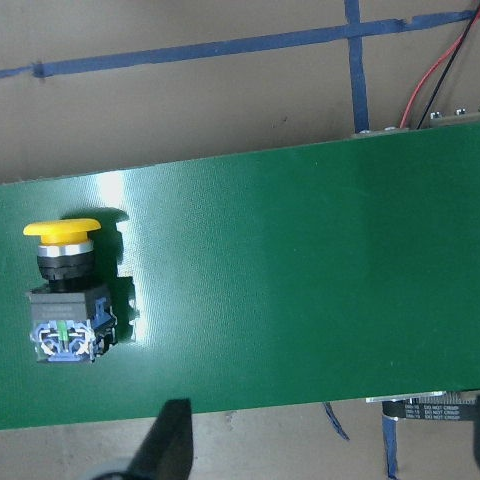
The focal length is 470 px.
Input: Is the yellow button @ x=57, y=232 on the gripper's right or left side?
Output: left
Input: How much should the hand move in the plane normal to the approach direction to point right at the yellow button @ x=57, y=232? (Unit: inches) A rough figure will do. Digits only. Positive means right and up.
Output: [-6, 2]
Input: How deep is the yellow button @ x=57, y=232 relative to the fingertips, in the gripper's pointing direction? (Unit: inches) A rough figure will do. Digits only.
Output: 4
